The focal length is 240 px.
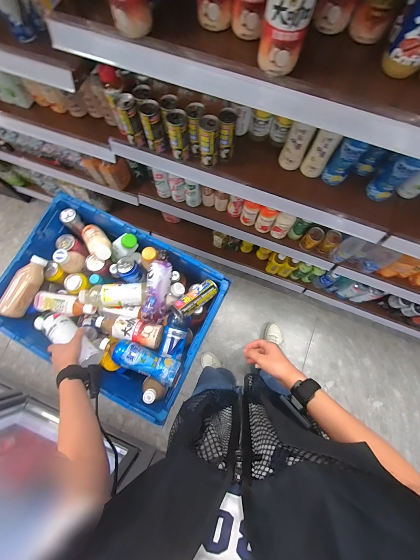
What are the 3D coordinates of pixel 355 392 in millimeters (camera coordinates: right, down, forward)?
(756, 582, 1234)

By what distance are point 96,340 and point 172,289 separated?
0.896 ft

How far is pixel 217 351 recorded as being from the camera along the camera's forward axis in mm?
1325

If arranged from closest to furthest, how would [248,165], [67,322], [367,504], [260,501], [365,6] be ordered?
[367,504], [260,501], [365,6], [67,322], [248,165]

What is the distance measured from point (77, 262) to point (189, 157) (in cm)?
47.4

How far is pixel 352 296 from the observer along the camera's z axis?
3.671 feet

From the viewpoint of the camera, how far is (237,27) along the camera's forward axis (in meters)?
0.434

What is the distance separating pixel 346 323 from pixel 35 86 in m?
1.658

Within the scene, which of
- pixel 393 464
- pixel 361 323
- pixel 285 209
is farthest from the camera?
pixel 361 323

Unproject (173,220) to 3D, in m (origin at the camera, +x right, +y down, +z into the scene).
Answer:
(-0.196, -0.323, 1.286)

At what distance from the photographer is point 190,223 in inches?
50.56

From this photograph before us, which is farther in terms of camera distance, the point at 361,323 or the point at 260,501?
the point at 361,323

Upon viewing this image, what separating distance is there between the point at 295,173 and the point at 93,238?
0.648 m

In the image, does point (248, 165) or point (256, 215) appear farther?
point (256, 215)

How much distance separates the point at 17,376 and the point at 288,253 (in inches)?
63.19

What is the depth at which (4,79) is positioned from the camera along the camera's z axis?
738 millimetres

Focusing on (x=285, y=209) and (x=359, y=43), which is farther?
(x=285, y=209)

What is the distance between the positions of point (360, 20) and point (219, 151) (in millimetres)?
372

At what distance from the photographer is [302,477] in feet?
0.748

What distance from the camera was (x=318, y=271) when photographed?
108.4cm

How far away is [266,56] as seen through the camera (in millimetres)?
402

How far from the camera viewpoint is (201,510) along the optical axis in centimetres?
20.7

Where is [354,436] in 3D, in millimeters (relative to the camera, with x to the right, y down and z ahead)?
(209, 225, 343)
